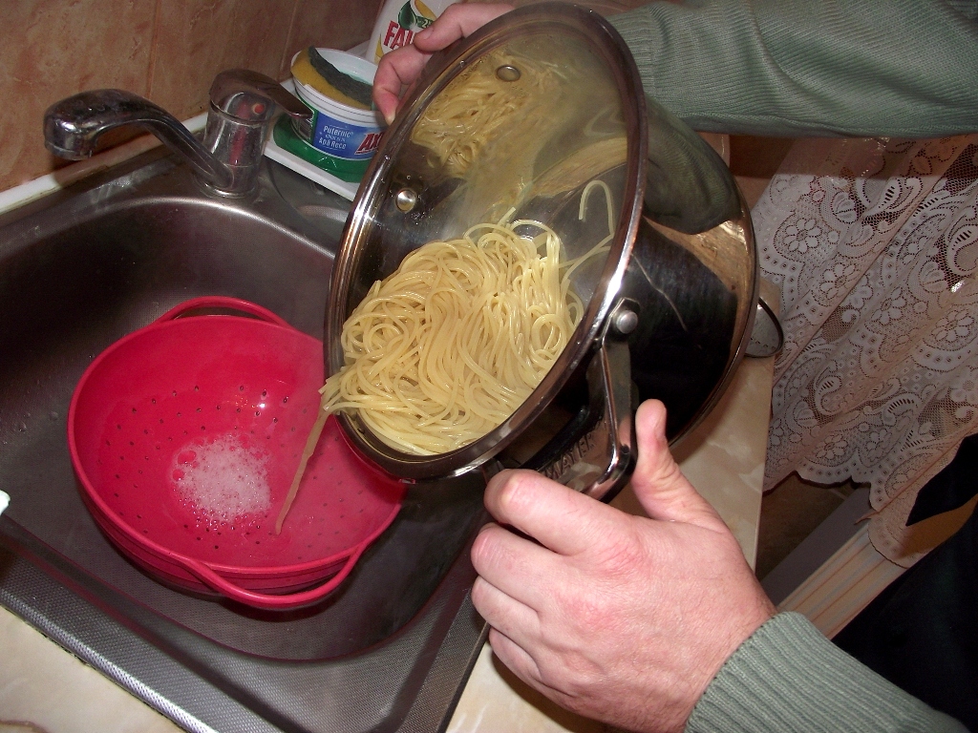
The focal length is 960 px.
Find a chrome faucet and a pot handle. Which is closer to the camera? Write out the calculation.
Chrome faucet: pixel (220, 133), depth ≈ 80.1 cm
Pot handle: pixel (600, 423), depth ≈ 50.7 cm
Depths: 50.7 < 80.1
Closer to the camera: pot handle
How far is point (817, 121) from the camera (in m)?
0.773
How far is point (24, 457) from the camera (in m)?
0.734
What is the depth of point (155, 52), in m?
0.766
